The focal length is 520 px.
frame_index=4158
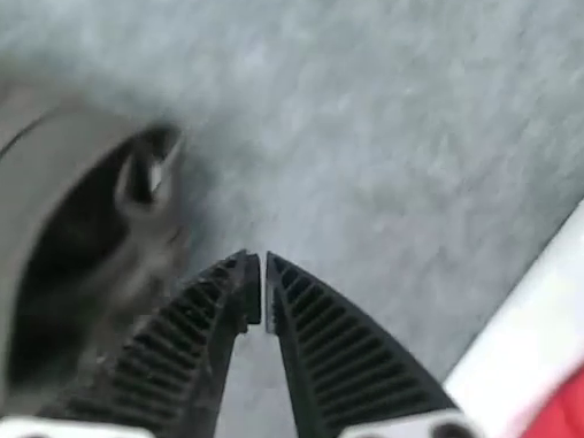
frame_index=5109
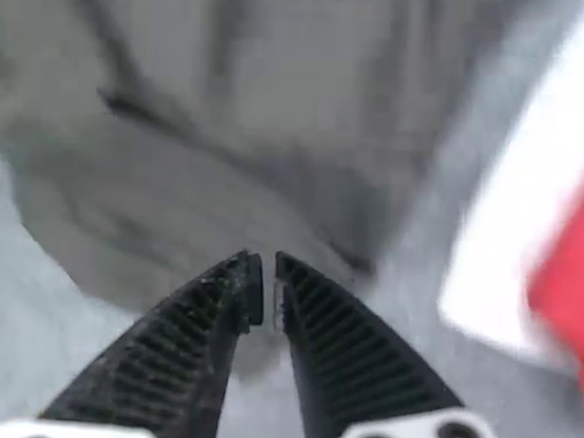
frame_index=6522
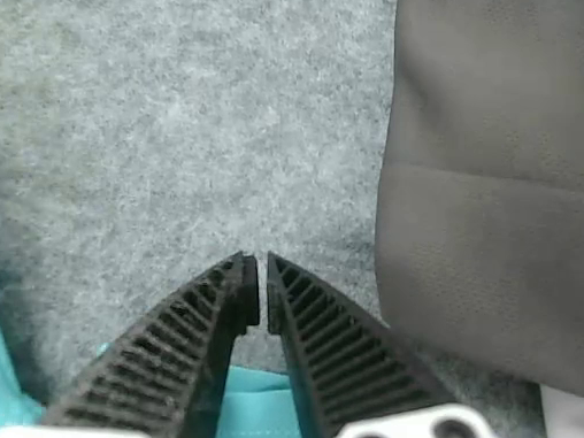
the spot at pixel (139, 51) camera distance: 15.9cm.
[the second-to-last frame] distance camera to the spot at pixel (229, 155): 17.9cm.
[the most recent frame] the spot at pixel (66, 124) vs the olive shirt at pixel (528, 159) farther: The spot at pixel (66, 124).
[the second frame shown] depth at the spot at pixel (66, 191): 18.1cm.
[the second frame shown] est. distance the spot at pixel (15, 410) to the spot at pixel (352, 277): 14.4cm.
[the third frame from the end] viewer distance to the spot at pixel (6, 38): 14.2cm.
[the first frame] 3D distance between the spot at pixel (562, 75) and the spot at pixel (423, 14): 4.5cm.
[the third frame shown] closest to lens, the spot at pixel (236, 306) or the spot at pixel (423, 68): The spot at pixel (236, 306).
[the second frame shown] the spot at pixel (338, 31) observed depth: 16.6cm.
